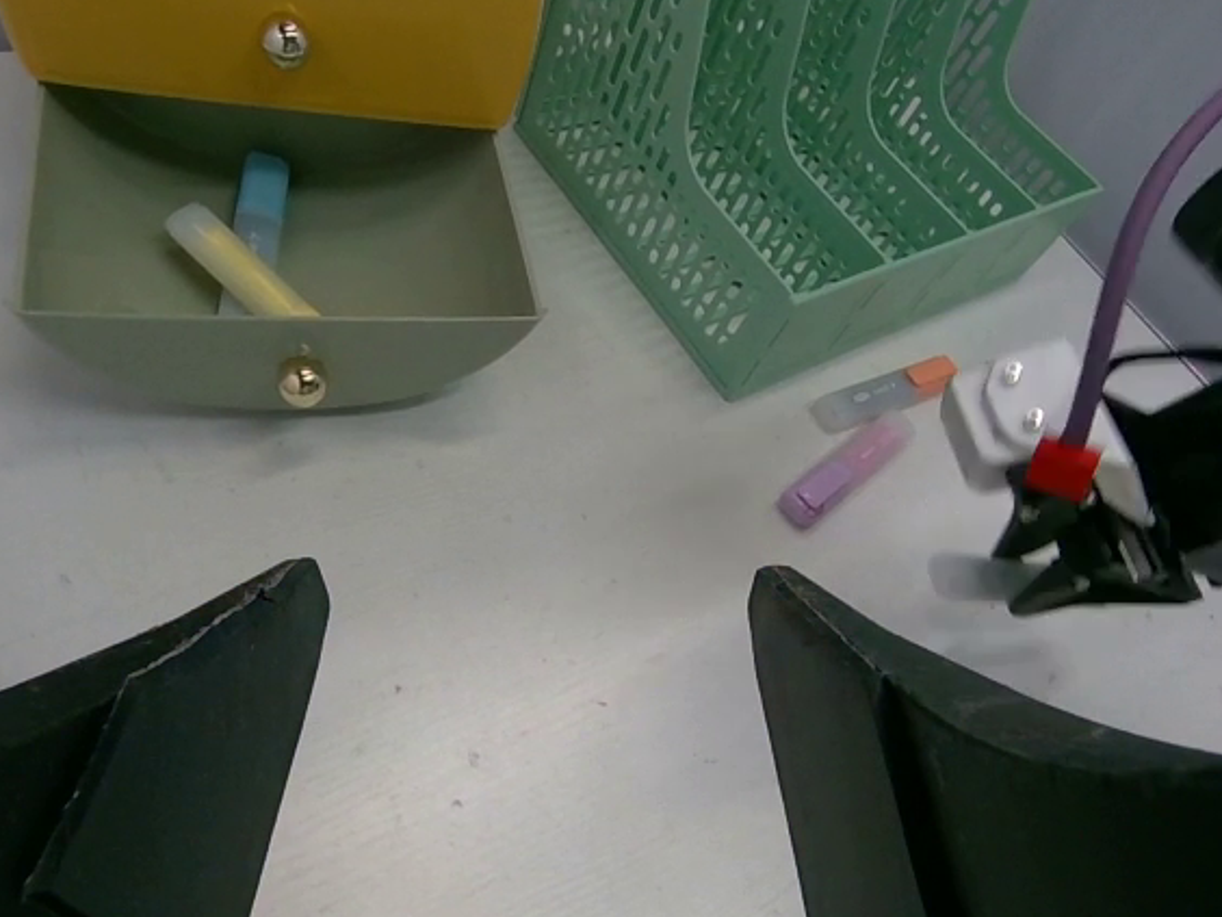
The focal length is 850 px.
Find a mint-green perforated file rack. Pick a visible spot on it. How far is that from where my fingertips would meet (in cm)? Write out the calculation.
Where the fingertips would meet: at (533, 583), depth ≈ 14.9 cm
Mint-green perforated file rack: at (833, 217), depth ≈ 50.0 cm
Forward = object depth - fingertip depth = 50.0 - 14.9 = 35.1 cm
Right of the fingertips ≈ 16.4 cm
Down from the fingertips ≈ -17.6 cm
Straight-line distance = sqrt(forward^2 + right^2 + down^2) = sqrt(35.1^2 + 16.4^2 + (-17.6)^2) = 42.6 cm
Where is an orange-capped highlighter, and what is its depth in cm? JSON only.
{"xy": [867, 402], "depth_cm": 53.2}
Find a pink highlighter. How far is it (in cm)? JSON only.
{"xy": [876, 445], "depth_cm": 51.6}
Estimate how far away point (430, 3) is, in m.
0.373
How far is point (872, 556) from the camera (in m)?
0.484
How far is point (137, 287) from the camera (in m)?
0.406
